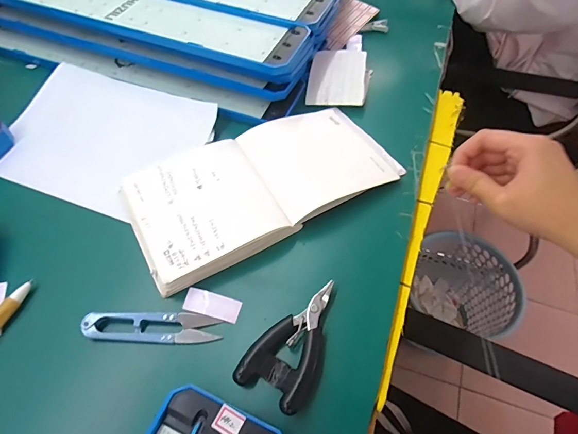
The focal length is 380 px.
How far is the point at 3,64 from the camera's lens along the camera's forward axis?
1.558 ft

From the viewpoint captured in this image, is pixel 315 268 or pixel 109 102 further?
pixel 109 102

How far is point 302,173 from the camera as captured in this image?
367mm

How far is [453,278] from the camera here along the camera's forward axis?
1.095 m

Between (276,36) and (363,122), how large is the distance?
0.450 ft

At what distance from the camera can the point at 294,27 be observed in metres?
0.430

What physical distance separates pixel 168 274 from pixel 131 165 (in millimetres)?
152

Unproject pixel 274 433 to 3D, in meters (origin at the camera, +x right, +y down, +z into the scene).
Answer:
(-0.009, 0.139, 0.245)

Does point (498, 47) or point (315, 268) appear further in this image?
point (498, 47)

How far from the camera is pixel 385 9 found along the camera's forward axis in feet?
1.798

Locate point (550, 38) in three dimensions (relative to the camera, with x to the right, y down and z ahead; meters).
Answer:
(0.445, -0.304, 0.651)

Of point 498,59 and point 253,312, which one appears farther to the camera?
point 498,59

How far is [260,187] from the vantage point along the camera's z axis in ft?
1.159

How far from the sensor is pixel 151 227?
1.077 ft

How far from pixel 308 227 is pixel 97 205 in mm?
202

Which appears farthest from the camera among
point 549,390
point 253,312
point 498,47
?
point 498,47

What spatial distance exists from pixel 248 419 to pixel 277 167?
21.9 centimetres

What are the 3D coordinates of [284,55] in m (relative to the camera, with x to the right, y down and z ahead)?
(-0.005, -0.169, 0.400)

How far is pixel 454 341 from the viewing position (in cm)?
41.7

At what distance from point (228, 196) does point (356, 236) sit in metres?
0.119

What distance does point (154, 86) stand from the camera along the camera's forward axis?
0.452 metres

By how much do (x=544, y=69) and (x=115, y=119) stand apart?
2.419ft

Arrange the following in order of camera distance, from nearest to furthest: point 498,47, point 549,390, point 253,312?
point 253,312 → point 549,390 → point 498,47
